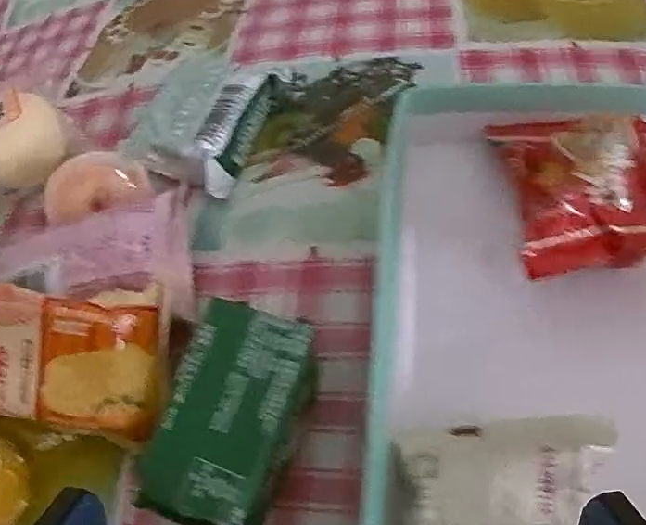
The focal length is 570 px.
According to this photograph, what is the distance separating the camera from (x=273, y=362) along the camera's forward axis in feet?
0.566

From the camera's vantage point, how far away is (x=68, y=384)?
6.79 inches

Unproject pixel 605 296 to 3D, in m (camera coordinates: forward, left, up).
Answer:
(0.185, -0.100, -0.010)

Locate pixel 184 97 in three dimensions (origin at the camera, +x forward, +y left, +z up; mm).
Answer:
(254, 64, 78)

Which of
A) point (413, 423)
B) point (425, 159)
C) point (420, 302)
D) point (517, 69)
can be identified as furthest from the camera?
point (517, 69)

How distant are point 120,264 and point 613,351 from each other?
7.01 inches

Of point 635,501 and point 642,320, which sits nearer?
point 635,501

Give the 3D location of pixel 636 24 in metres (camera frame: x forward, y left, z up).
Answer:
(0.263, -0.171, 0.137)

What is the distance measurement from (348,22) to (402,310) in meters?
0.186

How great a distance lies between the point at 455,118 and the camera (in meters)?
0.225

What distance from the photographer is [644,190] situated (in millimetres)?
161

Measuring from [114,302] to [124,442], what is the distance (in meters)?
0.049

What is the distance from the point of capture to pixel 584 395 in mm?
168

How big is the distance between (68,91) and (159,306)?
0.740 feet

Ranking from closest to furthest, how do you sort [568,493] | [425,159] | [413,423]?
1. [568,493]
2. [413,423]
3. [425,159]

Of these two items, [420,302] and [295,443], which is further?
[420,302]

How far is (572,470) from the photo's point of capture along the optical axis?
13.7cm

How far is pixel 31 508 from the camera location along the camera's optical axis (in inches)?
7.39

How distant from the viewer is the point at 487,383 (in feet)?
0.585

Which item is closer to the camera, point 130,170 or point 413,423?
point 413,423

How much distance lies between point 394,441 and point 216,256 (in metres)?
0.111

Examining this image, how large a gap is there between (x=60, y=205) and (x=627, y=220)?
0.727ft

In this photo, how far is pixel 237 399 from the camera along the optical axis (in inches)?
6.67
